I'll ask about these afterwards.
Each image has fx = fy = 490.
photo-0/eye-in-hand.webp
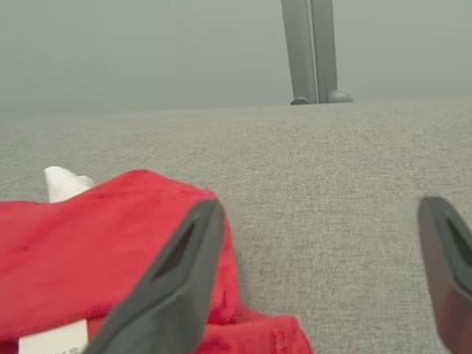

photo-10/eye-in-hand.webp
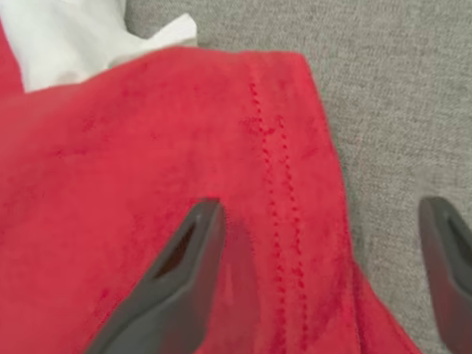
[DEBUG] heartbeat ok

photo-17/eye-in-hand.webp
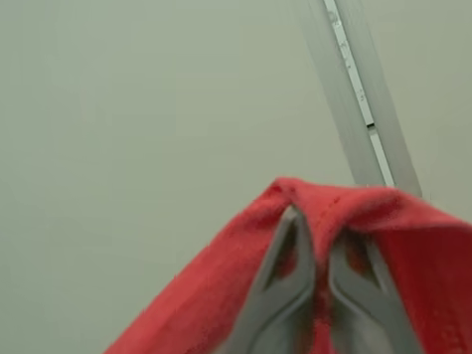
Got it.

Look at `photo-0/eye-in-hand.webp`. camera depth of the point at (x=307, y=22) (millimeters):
646
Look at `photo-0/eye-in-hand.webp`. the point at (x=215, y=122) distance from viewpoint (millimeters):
423
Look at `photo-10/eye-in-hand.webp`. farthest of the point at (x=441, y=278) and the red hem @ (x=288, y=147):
red hem @ (x=288, y=147)
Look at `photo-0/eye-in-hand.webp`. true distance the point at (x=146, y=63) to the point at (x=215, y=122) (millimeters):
358
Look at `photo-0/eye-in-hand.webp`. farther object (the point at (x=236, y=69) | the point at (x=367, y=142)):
point at (x=236, y=69)
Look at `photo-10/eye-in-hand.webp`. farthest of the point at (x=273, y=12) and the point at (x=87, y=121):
point at (x=273, y=12)
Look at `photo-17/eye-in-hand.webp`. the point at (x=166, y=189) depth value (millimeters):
653
